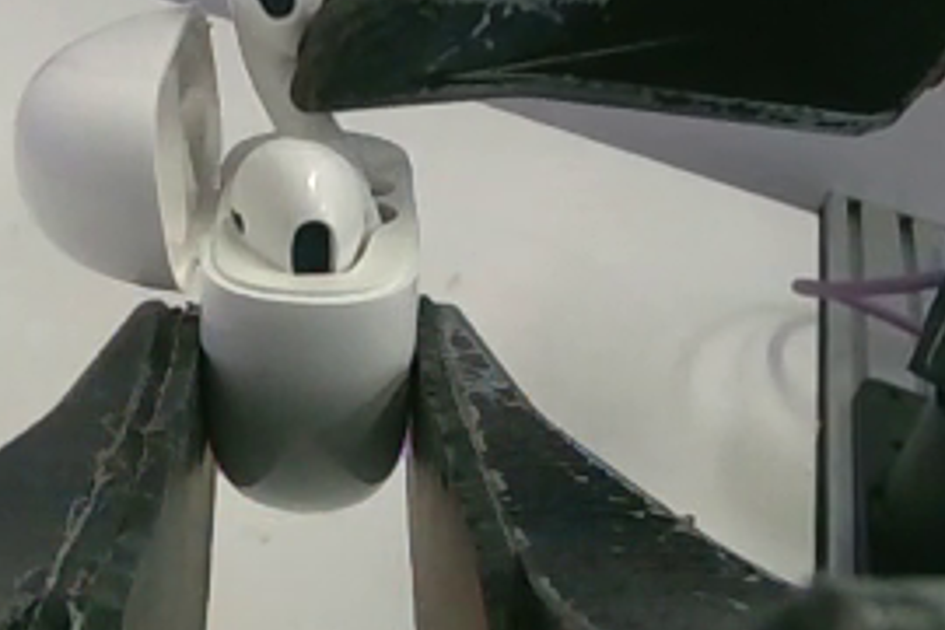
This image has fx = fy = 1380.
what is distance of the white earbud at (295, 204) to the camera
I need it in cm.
12.6 cm
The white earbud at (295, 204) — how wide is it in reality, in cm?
1.4 cm
